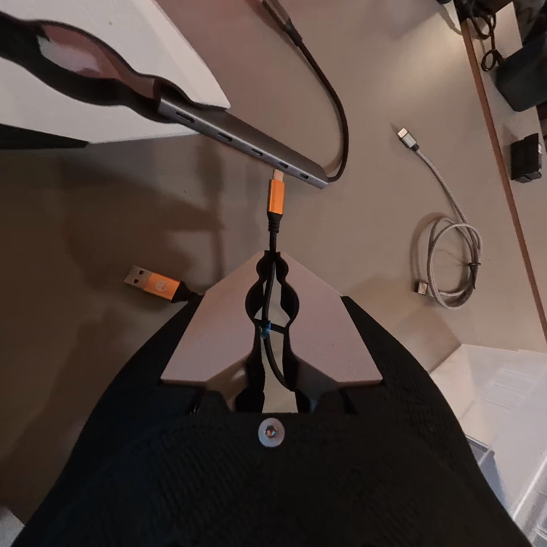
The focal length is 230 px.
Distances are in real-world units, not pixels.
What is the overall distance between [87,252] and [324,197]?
0.178 metres

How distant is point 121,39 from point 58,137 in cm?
4.9

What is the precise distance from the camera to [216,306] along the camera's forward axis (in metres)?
0.091

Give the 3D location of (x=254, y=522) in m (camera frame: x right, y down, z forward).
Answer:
(-0.003, 0.042, 0.039)

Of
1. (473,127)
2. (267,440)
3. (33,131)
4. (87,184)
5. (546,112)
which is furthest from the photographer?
(546,112)

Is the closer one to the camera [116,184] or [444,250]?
[116,184]

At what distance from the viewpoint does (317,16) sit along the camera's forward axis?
0.203 m

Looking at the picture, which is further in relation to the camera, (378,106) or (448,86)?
(448,86)

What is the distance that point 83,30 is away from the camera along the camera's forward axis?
0.075 m

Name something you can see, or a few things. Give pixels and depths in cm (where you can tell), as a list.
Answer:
- hub [266, 153]: 13.9 cm
- black cable [271, 236]
- coiled grey braided cable [447, 260]

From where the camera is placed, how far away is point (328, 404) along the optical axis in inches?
2.29

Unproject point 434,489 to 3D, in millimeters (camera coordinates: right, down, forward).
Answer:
(30, 40, 42)

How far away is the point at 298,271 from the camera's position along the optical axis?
0.113 m

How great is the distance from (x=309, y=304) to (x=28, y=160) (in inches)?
6.53

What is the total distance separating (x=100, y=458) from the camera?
4.9cm

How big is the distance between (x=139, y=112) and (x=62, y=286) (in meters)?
0.101

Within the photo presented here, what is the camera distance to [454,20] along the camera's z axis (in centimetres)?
29.2

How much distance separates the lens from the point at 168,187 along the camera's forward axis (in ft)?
0.497
